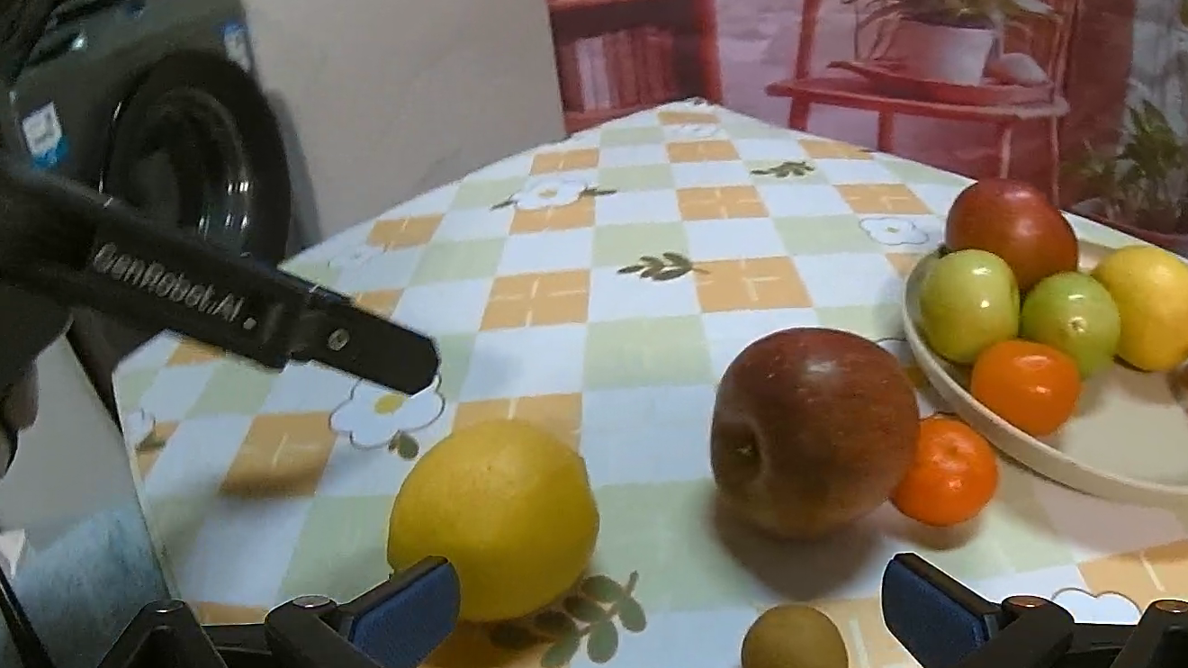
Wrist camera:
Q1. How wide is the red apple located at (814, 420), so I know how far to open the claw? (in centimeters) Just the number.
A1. 6.3

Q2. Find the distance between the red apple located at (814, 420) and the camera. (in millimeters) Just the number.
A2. 178

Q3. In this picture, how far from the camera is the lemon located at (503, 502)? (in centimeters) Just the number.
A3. 17.0

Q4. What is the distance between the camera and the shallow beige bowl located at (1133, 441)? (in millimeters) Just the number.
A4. 230

